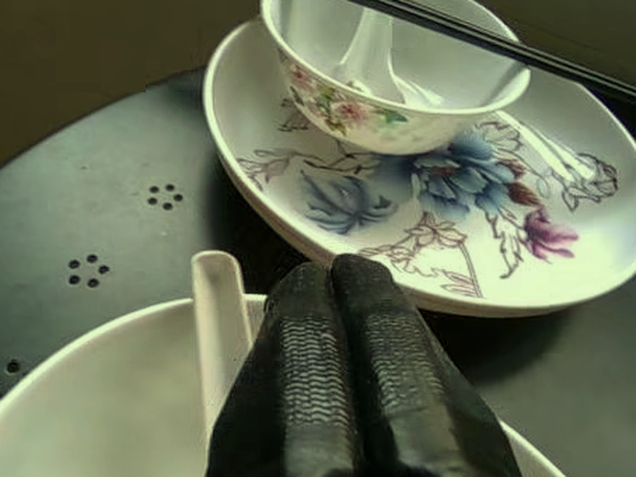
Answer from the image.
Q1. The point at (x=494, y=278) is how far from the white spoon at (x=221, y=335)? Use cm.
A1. approximately 15.6 centimeters

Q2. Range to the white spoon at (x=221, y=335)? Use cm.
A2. approximately 13.3 centimeters

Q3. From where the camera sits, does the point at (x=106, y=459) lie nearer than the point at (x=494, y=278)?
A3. yes

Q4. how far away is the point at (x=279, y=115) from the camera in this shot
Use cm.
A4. approximately 29.4 centimeters

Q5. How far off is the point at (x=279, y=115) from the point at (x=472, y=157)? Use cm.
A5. approximately 10.6 centimeters

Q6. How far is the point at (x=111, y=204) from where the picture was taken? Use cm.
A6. approximately 23.9 centimeters

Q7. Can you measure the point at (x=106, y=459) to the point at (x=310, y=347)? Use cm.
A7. approximately 10.2 centimeters

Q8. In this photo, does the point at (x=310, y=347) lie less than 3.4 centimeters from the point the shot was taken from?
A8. no

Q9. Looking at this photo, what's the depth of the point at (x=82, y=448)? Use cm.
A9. approximately 13.7 centimeters

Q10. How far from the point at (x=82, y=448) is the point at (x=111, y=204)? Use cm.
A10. approximately 12.6 centimeters

